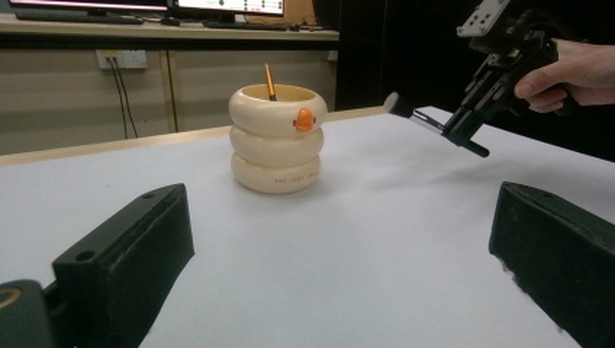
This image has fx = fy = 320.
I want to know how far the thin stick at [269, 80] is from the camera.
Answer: Around 356 mm
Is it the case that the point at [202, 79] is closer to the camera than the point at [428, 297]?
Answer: No
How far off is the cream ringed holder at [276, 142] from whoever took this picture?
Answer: Around 306 mm
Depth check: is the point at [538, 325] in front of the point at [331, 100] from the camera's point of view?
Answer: Yes
